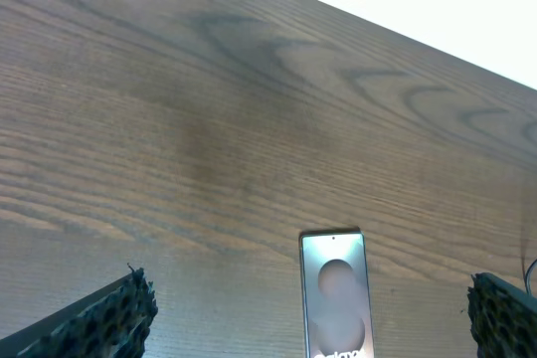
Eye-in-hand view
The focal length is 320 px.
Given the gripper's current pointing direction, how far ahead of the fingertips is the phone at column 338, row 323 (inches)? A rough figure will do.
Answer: The along-axis distance from the fingertips to the phone at column 338, row 323 works out to 7 in.
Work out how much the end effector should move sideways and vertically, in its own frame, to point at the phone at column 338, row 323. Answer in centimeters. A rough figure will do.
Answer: To center the phone at column 338, row 323 on the tool axis, the gripper moves 4 cm to the right and 22 cm down.
